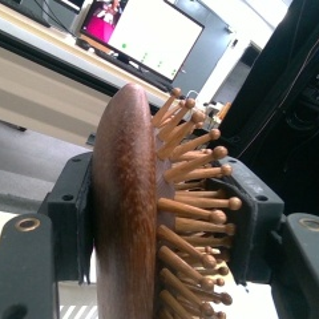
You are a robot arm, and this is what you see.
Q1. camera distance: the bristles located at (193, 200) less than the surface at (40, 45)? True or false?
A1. True.

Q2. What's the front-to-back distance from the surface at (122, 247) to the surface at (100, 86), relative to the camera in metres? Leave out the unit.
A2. 0.89

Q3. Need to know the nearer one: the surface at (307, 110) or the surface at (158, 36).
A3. surface at (307, 110)

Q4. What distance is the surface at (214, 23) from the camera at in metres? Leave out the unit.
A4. 5.08

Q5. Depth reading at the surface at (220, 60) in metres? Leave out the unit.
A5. 5.33

